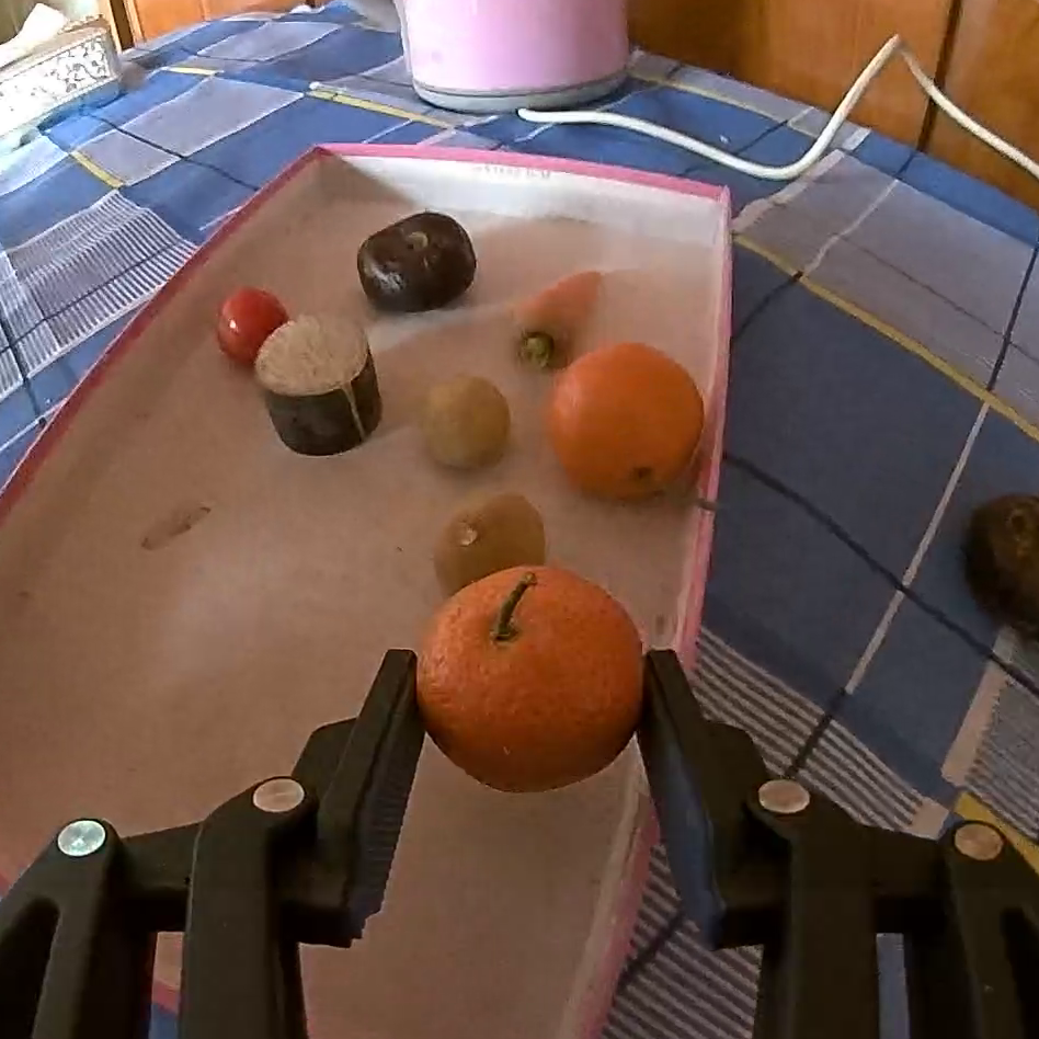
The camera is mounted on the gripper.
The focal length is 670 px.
<question>Determine whether the orange at pixel column 528, row 670 is narrower than 2 centimetres. (yes/no)</question>
<answer>No</answer>
<question>I need the actual distance from the dark cut cylinder at pixel column 315, row 363 to the orange at pixel column 528, row 670, not the on-screen one.</question>
<answer>12.1 centimetres or so.</answer>
<question>Is it the dark cut cylinder at pixel column 315, row 363 or the orange at pixel column 528, row 670 that's farther from the camera?</question>
<answer>It would be the dark cut cylinder.</answer>
